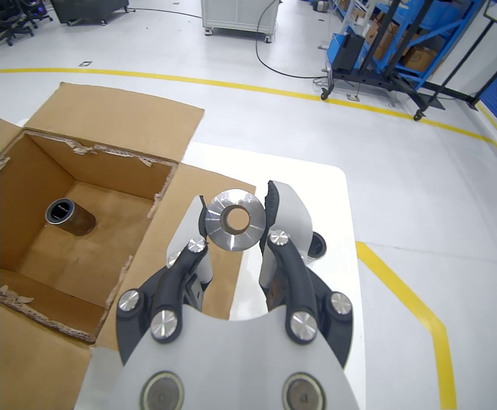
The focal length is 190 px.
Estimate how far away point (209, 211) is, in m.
0.112
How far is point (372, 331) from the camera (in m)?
0.787
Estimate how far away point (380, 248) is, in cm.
100.6
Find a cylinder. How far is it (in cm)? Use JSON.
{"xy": [70, 216], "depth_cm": 30.9}
